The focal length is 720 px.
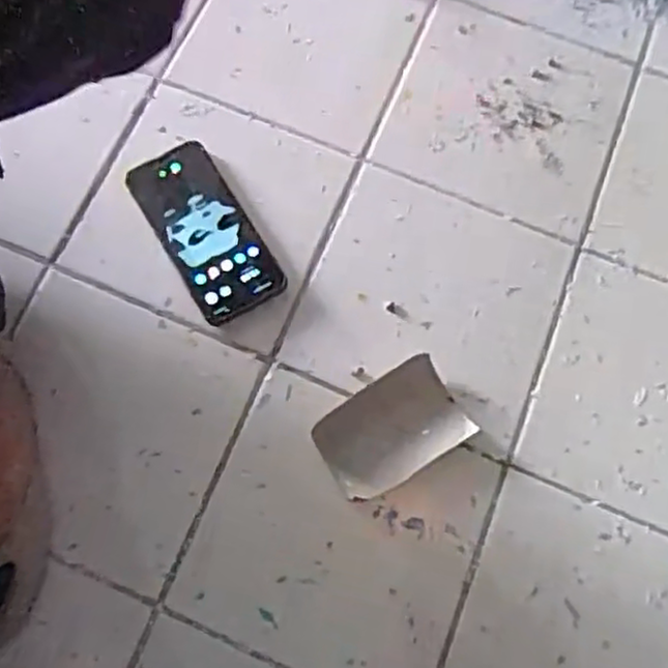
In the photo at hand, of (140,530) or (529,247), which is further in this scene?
(529,247)

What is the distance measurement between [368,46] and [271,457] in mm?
392

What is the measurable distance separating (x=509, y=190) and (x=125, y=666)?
0.491 metres

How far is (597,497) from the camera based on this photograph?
1.920ft

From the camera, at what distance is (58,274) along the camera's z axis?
593mm

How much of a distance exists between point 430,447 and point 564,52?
0.407 metres

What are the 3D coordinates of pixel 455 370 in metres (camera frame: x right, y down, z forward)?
(0.097, 0.029, 0.601)

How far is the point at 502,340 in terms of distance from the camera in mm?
610

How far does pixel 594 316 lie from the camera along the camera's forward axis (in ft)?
2.062

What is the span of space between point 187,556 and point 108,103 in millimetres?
401

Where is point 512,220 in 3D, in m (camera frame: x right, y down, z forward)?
(0.153, -0.100, 0.642)

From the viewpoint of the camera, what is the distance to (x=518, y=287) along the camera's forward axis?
24.61 inches

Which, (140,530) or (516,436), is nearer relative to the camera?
(140,530)

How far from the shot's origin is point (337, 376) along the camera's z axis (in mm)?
586

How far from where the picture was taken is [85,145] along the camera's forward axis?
0.624 meters

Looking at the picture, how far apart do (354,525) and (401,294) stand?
19.0cm

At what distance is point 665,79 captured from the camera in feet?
2.315

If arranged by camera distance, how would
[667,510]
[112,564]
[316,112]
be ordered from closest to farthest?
[112,564], [667,510], [316,112]

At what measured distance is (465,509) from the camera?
1.881 ft

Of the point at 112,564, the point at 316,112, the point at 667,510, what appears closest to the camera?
the point at 112,564

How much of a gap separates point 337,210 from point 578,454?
27.7 cm

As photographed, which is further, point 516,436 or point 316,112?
point 316,112

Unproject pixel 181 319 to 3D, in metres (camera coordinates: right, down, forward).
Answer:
(-0.125, -0.012, 0.587)
